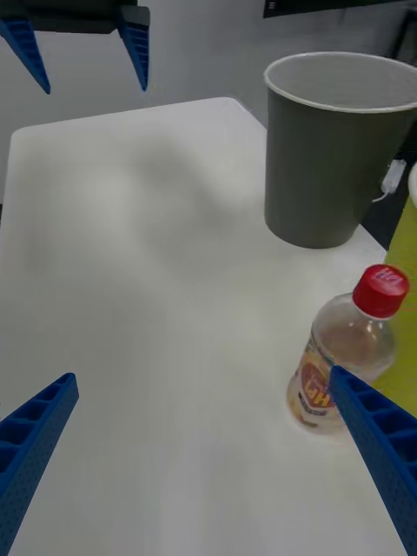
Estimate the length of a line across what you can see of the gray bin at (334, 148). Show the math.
True span ≈ 28.6 cm
Opposite edges: (340, 52), (340, 244)
Span in pixels = 244 - 52 = 192 px
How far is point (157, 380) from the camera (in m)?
0.407
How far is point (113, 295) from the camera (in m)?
0.493
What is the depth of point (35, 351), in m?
0.423
